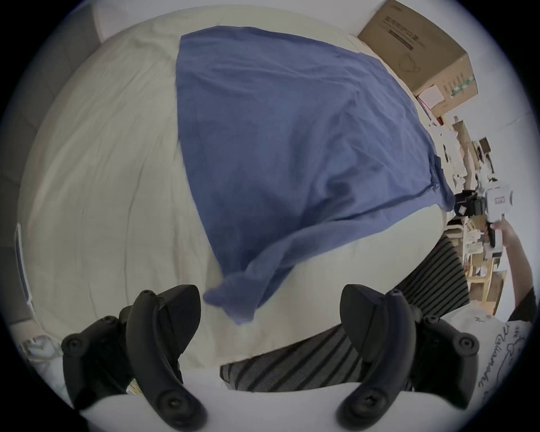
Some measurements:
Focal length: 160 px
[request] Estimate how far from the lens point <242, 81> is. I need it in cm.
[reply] 14.6
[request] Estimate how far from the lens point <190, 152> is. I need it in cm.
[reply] 13.2
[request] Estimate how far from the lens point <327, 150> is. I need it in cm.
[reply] 16.4
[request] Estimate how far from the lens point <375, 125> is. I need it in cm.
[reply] 19.1
